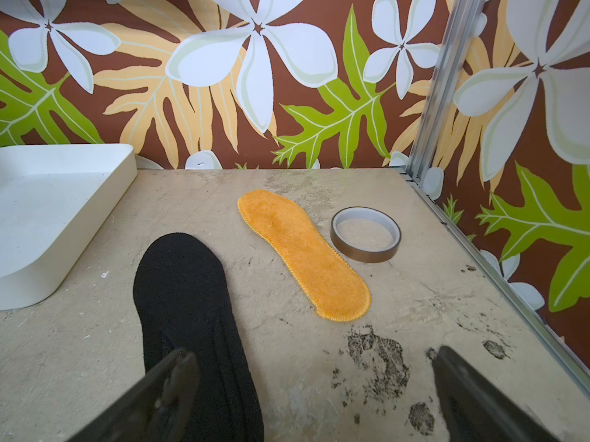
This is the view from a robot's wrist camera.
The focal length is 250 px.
Hey, which is nearer the camera, point 183,273 or point 357,63? Reply in plain English.
It looks like point 183,273 is nearer.
Hey, which is nearer the camera, point 170,318 or point 347,200? Reply in plain English.
It looks like point 170,318 is nearer.
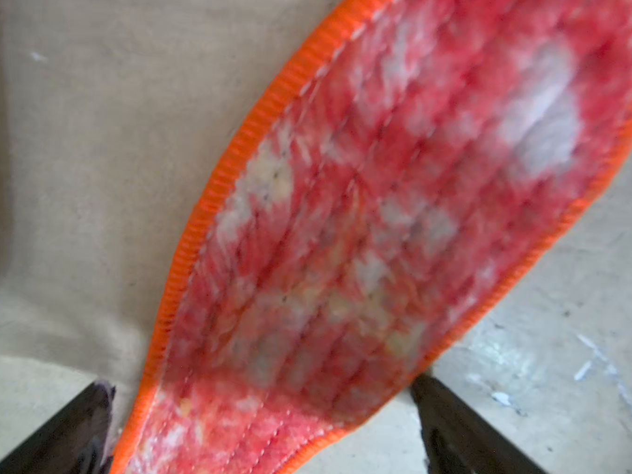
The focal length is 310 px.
Hey, which is nearer the camera, point 407,355 or point 365,130? Reply in plain English.
It looks like point 365,130 is nearer.
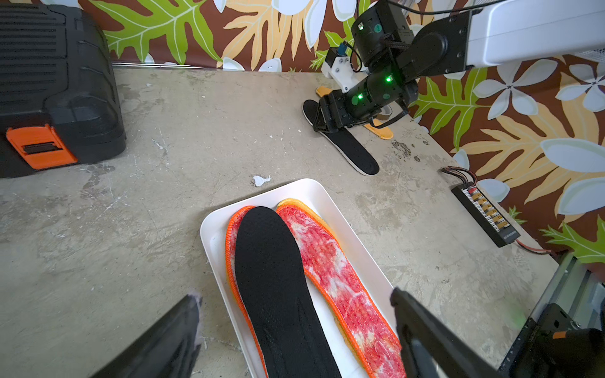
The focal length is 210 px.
Hey, which is nearer the camera, point 528,153 or point 264,294? Reply in plain English.
It looks like point 264,294 is nearer.
